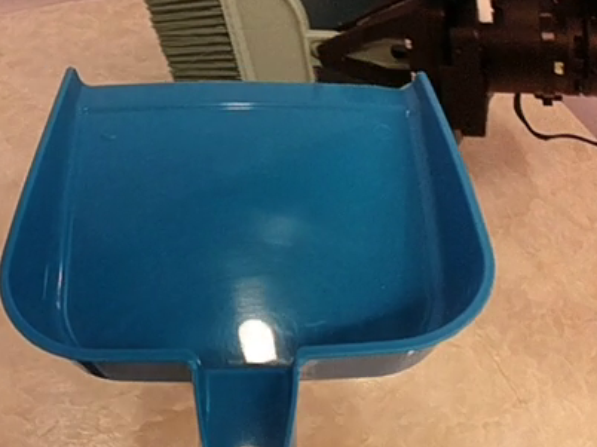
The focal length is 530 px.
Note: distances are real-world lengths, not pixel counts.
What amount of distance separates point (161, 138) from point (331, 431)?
0.785 feet

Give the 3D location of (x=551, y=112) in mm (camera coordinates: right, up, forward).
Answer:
(363, 159, 681)

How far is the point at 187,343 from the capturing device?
0.409 ft

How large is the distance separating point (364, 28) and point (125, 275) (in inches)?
8.63

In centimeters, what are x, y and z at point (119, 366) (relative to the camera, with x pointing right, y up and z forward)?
(-3.4, -2.7, 9.4)

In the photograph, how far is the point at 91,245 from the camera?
5.30 inches

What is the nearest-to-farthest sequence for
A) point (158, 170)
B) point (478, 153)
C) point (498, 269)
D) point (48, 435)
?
1. point (158, 170)
2. point (48, 435)
3. point (498, 269)
4. point (478, 153)

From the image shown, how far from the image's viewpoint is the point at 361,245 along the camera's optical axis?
0.14 metres

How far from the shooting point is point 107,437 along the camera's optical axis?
0.28 meters

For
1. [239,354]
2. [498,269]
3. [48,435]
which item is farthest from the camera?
[498,269]

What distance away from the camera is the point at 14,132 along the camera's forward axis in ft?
1.35

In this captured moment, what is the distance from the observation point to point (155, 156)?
0.498ft

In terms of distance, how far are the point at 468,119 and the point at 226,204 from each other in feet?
0.58

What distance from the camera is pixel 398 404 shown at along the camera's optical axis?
34.6 cm

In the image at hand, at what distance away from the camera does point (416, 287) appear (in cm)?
13.5

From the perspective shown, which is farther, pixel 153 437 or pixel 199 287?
pixel 153 437

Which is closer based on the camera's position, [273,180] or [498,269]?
[273,180]

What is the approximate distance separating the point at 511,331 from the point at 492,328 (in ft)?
0.07

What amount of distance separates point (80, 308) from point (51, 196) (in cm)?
3.2

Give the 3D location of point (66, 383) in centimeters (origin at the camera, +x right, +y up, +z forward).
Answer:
(-14.3, -10.0, 29.3)

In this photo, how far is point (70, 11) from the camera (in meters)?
0.55

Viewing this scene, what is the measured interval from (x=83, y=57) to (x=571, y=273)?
21.41 inches
